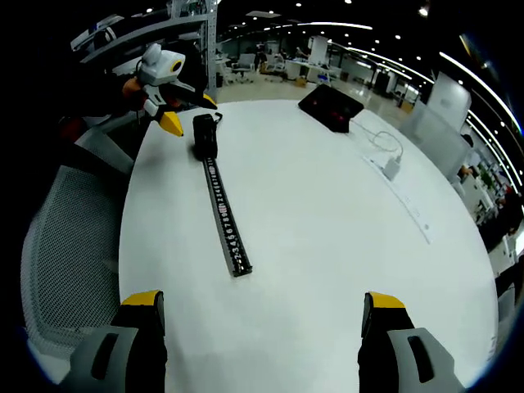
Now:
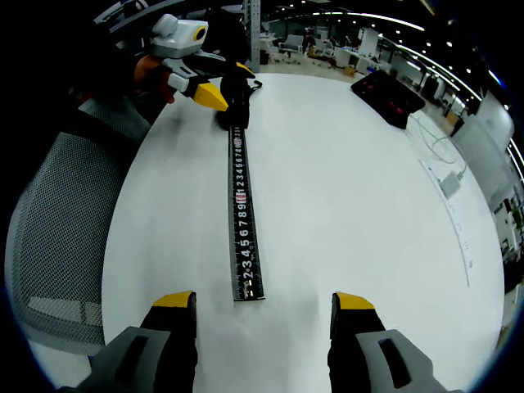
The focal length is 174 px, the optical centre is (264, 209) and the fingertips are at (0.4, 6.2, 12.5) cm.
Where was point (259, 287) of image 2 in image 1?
[247, 262]
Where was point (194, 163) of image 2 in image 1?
[179, 190]
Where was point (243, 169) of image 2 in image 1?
[220, 189]
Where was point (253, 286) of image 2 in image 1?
[242, 262]
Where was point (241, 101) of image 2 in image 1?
[211, 136]
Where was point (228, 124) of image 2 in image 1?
[201, 156]
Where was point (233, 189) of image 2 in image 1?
[216, 205]
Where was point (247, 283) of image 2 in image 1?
[238, 262]
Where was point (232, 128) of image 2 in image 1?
[206, 159]
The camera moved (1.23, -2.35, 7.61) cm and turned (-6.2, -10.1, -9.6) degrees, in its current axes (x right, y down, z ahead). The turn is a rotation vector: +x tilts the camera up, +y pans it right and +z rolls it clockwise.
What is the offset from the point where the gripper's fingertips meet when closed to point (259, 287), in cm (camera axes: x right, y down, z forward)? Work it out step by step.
In image 1: (247, 262)
Lens distortion: small
Corrected for the turn = (247, 262) rotated by (6.2, 10.1, 9.6) degrees = (271, 241)
Shift in y = 241 − 287 = -46 px
Pixels from centre = 241 − 209 = 32 px
Depth = (focal length × move down − pixels from centre × move ahead) / shift = (174 × (-2.35) − 32 × 7.61) / (-46) = (-408.9 − 243.52) / (-46) = -652.42 / (-46) = 14.2 cm
Right of the camera ≈ -0.4 cm
Down from the camera ≈ 6.9 cm
From the fingertips = (right, down, depth) − fingertips = (-0.4, 6.9, 14.2) − (0.4, 6.2, 12.5) = (-0.8, 0.7, 1.7) cm
Is that point where the fingertips would close? no
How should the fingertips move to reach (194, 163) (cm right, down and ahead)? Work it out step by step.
In image 1: (179, 190)
Lens distortion: small
Corrected for the turn = (179, 190) rotated by (6.2, 10.1, 9.6) degrees = (218, 162)
Shift in x = 218 − 194 = 24 px
Pixels from centre = 218 − 264 = -46 px
Depth = (focal length × move right − pixels from centre × move ahead) / shift = (174 × 1.23 − (-46) × 7.61) / 24 = (214.02 − (-350.06)) / 24 = 564.08 / 24 = 23.5 cm
Right of the camera ≈ -10.2 cm
Down from the camera ≈ -6.7 cm
From the fingertips = (right, down, depth) − fingertips = (-10.2, -6.7, 23.5) − (0.4, 6.2, 12.5) = (-10.6, -12.9, 11.0) cm
Is that point where the fingertips would close? no
